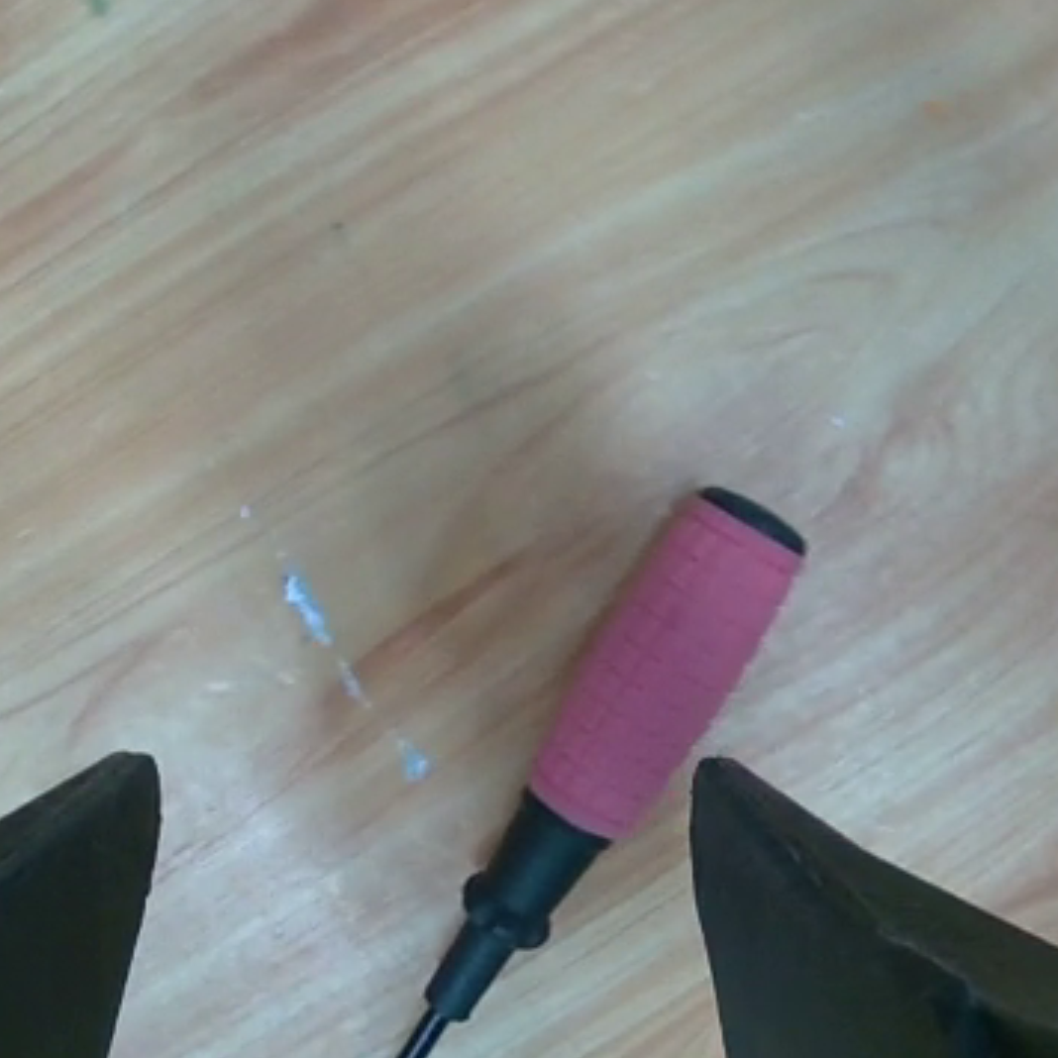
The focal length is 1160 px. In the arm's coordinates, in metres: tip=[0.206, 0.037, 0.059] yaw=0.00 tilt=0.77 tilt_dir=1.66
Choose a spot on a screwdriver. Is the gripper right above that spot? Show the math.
Screwdriver: at (658, 664)
Going straight down, the gripper lands at: (455, 727)
Gap right in the picture ≈ 0.033 m
Gap up in the picture ≈ 0.014 m
Picture right, in the arm's axes = (cos(yaw), sin(yaw)) = (cos(0.00), sin(0.00)) = (1.000, 0.000)
Picture up, in the arm's axes = (-sin(yaw), cos(yaw)) = (0.000, 1.000)
Move = gap right × picture right + gap up × picture up = 0.033 × (1.000, 0.000) + 0.014 × (0.000, 1.000) = (0.033, 0.014) m
Goal = tip + move = (0.206, 0.037) + (0.033, 0.014) = (0.239, 0.051) m
Length of the move = √(0.033² + 0.014²) = 0.036 m
Lined up (within 0.02 m)? 0.036 ≥ 0.02, so no
